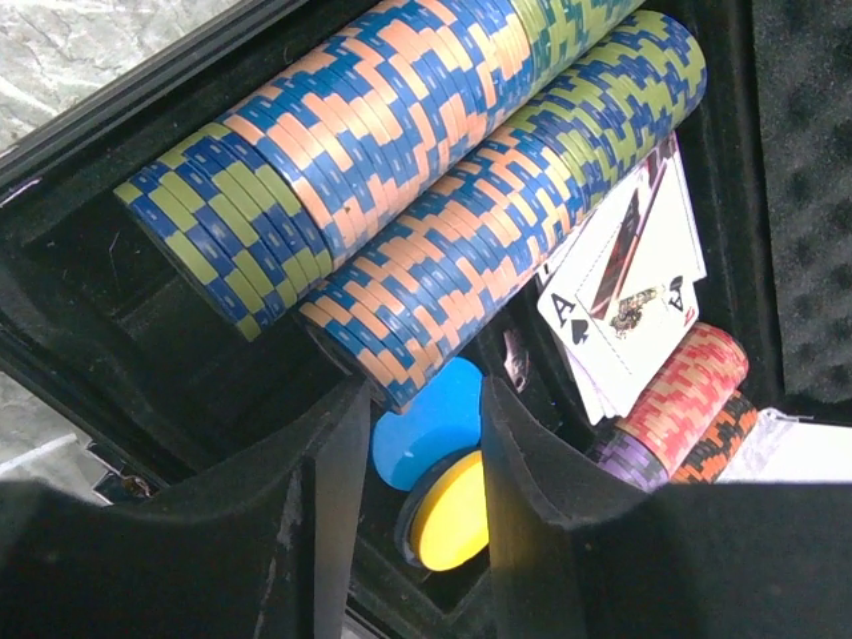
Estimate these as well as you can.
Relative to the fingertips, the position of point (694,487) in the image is lower.
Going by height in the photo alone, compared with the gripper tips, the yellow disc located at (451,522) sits lower.
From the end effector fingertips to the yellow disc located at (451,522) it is 0.076 m.
